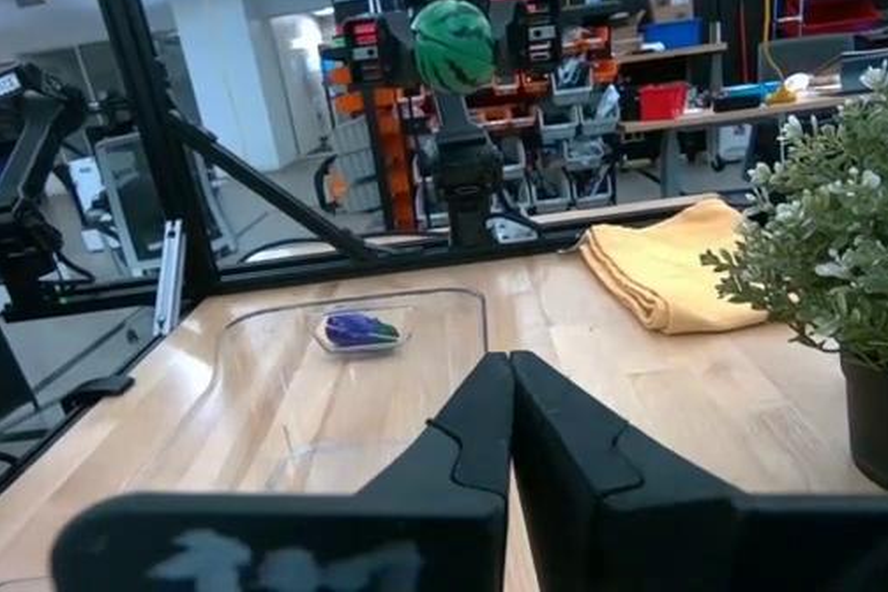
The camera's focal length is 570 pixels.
**Where is the green ball relative to the bushy potted plant in the image, left or right?**
left

**In the image, to move the bushy potted plant to the green ball, is the direction down or up?**
up

**Would the gripper fingertips overshoot the green ball given a forward move of 0.7 m? Return a boolean.**
true

**Tell me whether the green ball has to head closer to the camera or farther from the camera to reach the bushy potted plant.**
closer

